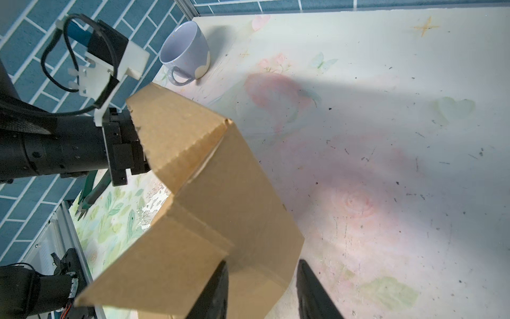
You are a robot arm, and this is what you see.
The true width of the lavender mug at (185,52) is 11.5 cm.
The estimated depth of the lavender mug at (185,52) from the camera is 39.9 cm.
